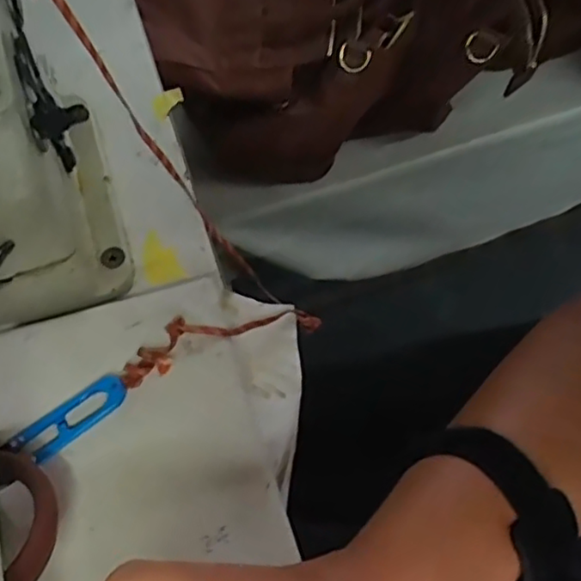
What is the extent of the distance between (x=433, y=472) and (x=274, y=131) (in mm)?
444

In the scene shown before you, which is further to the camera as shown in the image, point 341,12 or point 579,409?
point 341,12

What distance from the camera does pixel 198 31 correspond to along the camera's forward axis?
2.169 feet

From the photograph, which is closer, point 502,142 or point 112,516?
point 112,516

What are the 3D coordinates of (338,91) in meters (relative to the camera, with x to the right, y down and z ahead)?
(0.044, -0.189, 0.617)

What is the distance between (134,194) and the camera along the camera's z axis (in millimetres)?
432

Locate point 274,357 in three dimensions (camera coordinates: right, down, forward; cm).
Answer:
(-1.1, 4.2, 40.3)

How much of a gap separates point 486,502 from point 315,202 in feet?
1.588

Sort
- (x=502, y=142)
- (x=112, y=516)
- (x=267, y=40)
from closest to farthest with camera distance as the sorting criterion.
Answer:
(x=112, y=516) → (x=267, y=40) → (x=502, y=142)

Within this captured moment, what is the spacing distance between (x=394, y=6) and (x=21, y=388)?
1.728 ft

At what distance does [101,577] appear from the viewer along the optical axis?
0.320 m

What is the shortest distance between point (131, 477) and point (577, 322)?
9.66 inches

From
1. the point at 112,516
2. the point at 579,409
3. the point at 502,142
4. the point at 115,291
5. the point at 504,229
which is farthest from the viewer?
the point at 504,229

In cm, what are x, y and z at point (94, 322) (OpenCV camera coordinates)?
(-11.7, 1.9, 37.7)

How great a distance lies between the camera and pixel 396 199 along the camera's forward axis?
30.56 inches

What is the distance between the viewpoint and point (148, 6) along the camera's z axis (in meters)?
0.647

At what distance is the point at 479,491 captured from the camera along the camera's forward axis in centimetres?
25.8

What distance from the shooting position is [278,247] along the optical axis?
737 mm

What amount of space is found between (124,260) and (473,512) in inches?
10.49

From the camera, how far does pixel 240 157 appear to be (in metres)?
0.656

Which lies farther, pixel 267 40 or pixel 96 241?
pixel 267 40

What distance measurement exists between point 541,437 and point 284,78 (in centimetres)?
44.3

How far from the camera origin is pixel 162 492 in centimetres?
34.0
